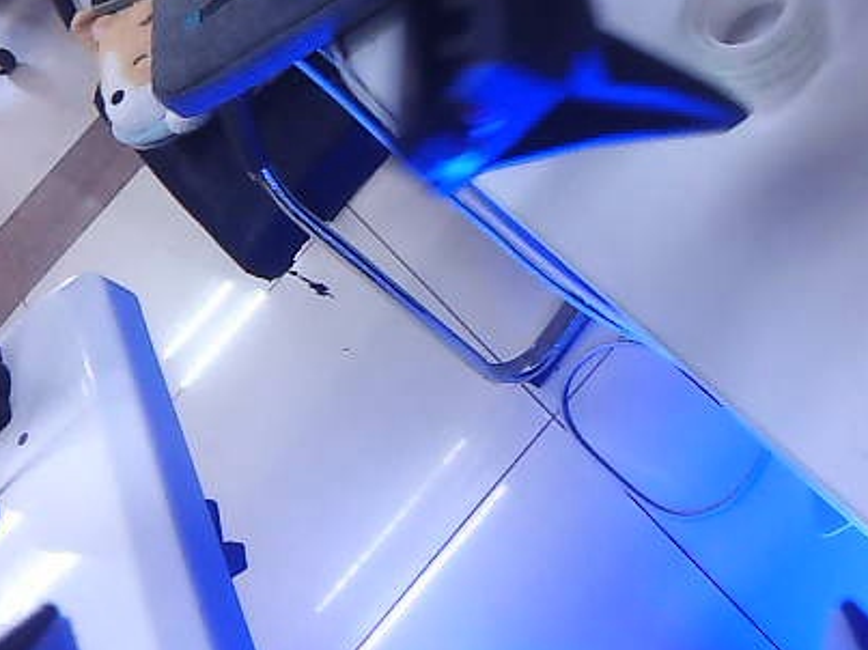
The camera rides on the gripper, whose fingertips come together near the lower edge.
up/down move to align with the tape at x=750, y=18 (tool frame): 2.8 cm down.
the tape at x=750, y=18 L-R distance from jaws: 7.4 cm to the right.
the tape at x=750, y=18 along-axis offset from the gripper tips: 25.9 cm.
